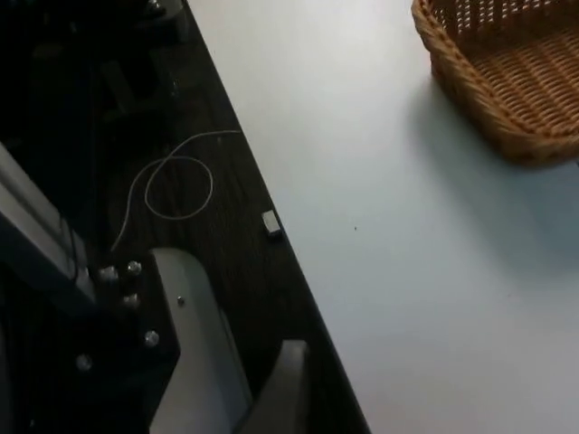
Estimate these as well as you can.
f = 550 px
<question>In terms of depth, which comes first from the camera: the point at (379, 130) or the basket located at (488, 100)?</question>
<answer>the basket located at (488, 100)</answer>
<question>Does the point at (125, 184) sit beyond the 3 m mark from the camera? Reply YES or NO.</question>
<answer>NO</answer>
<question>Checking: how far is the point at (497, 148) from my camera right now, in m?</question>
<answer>0.464 m</answer>
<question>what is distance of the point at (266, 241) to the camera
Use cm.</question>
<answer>127.0 cm</answer>
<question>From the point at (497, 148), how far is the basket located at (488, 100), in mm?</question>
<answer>56 mm</answer>
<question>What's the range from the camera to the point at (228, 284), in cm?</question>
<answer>122.2 cm</answer>
